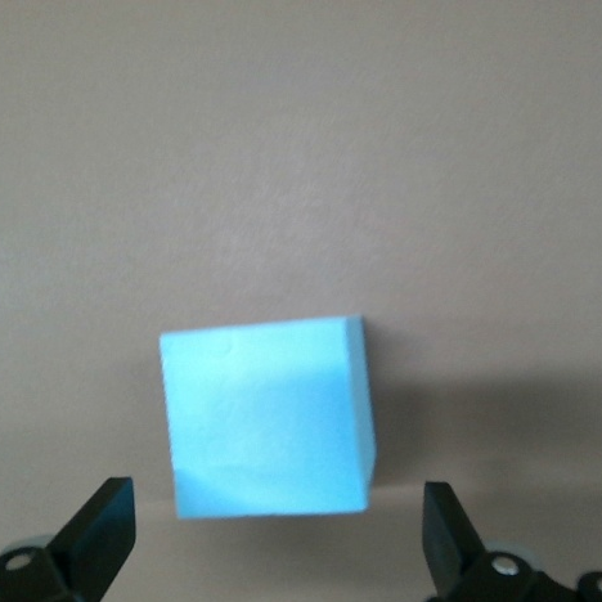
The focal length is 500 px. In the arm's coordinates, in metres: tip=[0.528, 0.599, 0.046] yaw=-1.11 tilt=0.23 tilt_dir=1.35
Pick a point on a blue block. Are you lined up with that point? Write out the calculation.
Blue block: at (268, 419)
Going straight down, the gripper lands at: (283, 491)
Error right in the picture ~ 0.000 m
Error up in the picture ~ 0.027 m
Picture right, in the arm's axes = (cos(yaw), sin(yaw)) = (cos(-1.11), sin(-1.11)) = (0.445, -0.896)
Picture up, in the arm's axes = (-sin(yaw), cos(yaw)) = (0.896, 0.445)
Move = error right * picture right + error up * picture up = 0.000 * (0.445, -0.896) + 0.027 * (0.896, 0.445) = (0.024, 0.012) m
New position = tip + move = (0.528, 0.599) + (0.024, 0.012) = (0.552, 0.611) m
Length of the move = sqrt(0.024**2 + 0.012**2) = 0.027 m
Lined up (within 0.02 m)? 0.027 >= 0.02, so no
